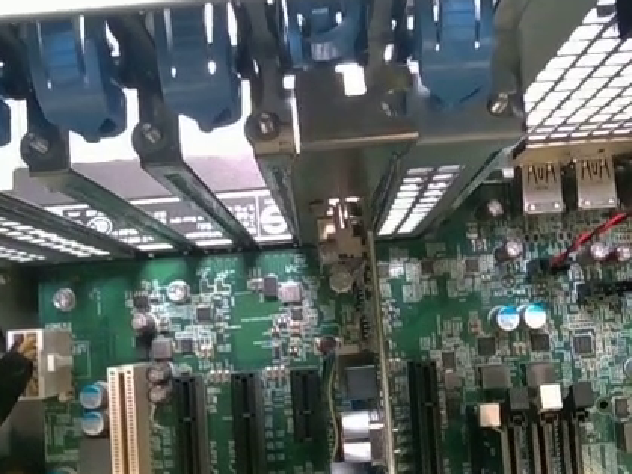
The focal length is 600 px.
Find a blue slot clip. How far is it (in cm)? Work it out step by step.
Location: (195, 64)
Edge pixels: (160, 73), (233, 62)
Size in pixels = √((233 - 160)² + (73 - 62)²) = 74 px
Actual size ≈ 1.2 cm
Depth = focal length · actual size / size in pixels = 600 · 1.2 / 74 = 9.7 cm
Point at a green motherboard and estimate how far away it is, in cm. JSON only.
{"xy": [585, 349], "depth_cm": 20.7}
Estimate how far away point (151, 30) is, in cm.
9.5
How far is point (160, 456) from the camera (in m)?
0.211
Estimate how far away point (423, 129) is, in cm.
10.4
